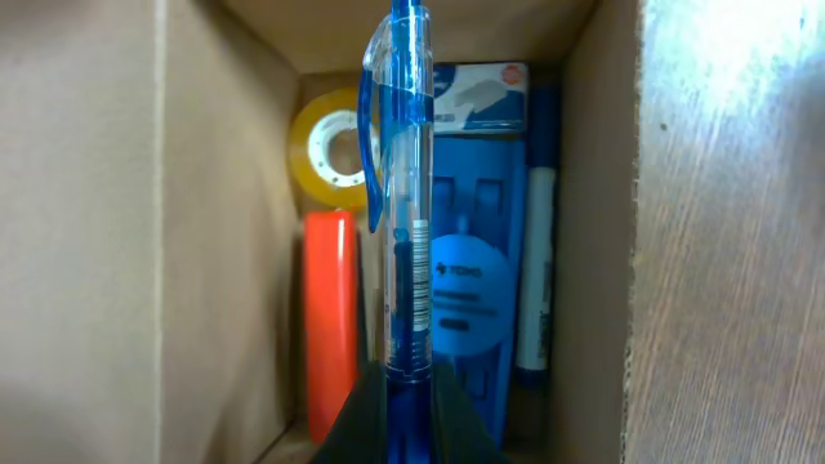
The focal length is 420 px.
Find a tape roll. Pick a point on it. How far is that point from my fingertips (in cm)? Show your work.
Where the fingertips would meet: at (409, 381), depth ≈ 9.5 cm
Tape roll: at (328, 117), depth ≈ 20.0 cm
Forward = object depth − fingertip depth = 20.0 − 9.5 = 10.5 cm
Right of the fingertips ≈ -4.0 cm
Down from the fingertips ≈ -8.9 cm
Total distance = √(forward² + right² + down²) = √(10.5² + (-4.0)² + (-8.9)²) = 14.3 cm
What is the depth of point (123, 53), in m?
0.127
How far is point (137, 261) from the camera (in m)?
0.128
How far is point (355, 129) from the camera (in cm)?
20.8
